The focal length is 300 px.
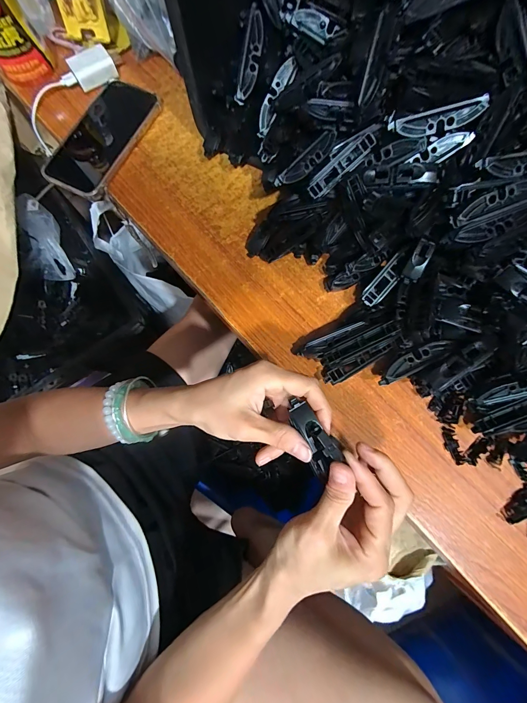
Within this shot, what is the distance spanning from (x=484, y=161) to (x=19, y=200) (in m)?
0.86

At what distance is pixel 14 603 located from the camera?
0.17m

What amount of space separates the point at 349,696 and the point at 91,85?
2.419 feet

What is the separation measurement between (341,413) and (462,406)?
0.12m

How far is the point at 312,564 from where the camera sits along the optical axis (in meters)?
0.20

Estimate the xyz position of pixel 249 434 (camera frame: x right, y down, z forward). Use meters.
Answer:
(-0.010, 0.061, 0.221)

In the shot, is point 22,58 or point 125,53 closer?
point 22,58

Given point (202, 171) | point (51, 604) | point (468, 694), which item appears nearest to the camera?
point (51, 604)

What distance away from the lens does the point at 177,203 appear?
0.37 metres

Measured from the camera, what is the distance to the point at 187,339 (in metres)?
0.51

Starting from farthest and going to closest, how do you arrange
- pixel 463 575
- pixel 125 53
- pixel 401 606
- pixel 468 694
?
pixel 401 606 > pixel 468 694 > pixel 125 53 > pixel 463 575

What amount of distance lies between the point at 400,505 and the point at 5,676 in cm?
24.4

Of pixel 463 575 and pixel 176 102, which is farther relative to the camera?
pixel 176 102

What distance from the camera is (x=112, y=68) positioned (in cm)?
39.9

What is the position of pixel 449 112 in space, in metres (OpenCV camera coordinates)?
(0.161, -0.207, 0.262)

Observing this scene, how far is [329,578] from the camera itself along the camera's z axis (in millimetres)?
200

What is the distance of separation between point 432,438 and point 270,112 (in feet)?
1.27

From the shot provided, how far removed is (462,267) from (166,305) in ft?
2.07

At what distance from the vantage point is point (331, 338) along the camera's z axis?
307 mm

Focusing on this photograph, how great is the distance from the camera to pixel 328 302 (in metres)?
0.34

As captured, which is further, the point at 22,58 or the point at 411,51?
the point at 22,58

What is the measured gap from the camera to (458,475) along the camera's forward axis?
292 millimetres

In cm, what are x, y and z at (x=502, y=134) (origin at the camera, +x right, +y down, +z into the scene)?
(20.4, -18.5, 25.8)
